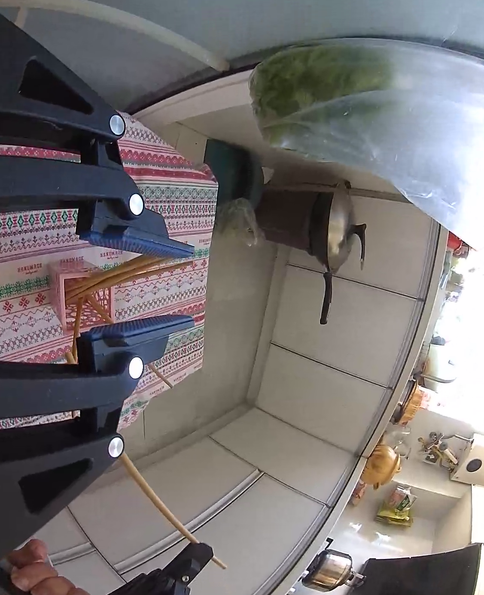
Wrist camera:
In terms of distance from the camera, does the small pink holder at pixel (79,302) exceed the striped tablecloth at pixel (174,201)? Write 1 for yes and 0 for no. 0
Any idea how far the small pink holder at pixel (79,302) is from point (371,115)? 14.5 inches.
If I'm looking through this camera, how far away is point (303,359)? 47.9 inches.
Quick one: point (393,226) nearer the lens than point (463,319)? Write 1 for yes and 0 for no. 1
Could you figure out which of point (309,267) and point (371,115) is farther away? Point (309,267).
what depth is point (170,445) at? 40.7 inches.
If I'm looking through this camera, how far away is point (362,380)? 41.0 inches.
